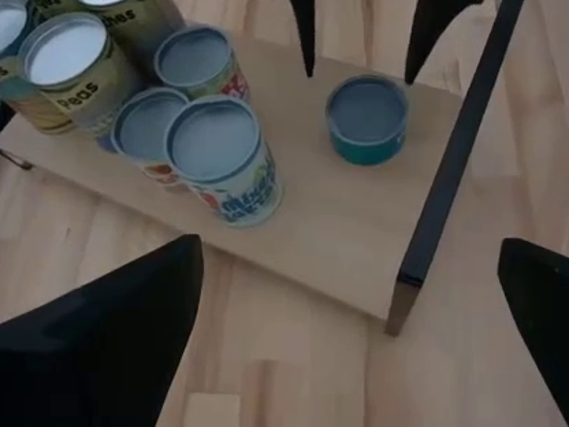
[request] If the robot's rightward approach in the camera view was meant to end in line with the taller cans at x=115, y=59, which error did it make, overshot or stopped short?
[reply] overshot
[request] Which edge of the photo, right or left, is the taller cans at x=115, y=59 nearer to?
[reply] left
